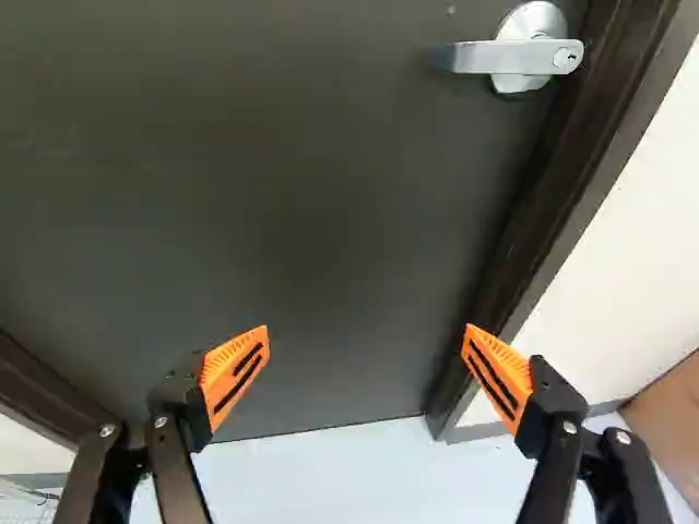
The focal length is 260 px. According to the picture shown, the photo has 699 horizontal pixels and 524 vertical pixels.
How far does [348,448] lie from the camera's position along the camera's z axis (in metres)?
0.868

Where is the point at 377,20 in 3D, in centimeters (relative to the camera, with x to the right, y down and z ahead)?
(1.7, -24.8, 25.0)

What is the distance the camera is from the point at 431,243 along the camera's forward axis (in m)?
0.437

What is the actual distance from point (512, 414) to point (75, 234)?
1.739ft

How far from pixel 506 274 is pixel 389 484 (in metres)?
0.751

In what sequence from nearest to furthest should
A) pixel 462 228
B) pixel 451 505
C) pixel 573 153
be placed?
pixel 573 153, pixel 462 228, pixel 451 505

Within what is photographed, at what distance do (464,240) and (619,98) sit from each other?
0.239 meters

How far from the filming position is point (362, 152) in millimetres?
329

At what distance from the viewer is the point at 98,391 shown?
595 millimetres

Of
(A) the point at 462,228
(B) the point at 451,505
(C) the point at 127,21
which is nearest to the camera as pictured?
(C) the point at 127,21

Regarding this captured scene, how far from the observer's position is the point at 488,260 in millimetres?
479

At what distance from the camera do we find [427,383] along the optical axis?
0.781 meters

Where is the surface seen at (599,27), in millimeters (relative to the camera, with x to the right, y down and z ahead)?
(247, -254, 254)

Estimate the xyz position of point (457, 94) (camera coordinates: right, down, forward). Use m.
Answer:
(0.113, -0.208, 0.300)

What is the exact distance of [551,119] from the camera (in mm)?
323

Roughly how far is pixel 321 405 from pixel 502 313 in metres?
0.588

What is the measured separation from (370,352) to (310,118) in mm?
497

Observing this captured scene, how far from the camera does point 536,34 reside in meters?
0.259

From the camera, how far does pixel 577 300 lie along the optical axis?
1.546 feet

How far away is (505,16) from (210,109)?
324 mm

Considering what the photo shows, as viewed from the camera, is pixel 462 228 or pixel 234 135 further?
pixel 462 228

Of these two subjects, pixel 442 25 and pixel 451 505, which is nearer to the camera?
pixel 442 25

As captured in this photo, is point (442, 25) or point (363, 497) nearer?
point (442, 25)
